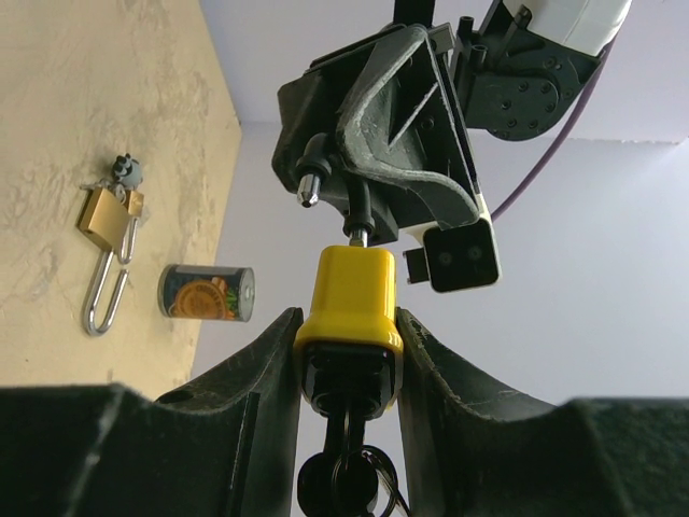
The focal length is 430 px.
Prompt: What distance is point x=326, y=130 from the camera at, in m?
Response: 0.175 m

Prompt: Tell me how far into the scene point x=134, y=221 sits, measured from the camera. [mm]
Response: 472 mm

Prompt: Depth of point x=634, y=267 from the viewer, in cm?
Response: 76.1 cm

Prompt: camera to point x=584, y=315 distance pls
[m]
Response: 0.721 m

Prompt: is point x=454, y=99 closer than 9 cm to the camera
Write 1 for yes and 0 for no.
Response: 0

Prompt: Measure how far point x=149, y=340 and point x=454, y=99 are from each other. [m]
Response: 0.480 m

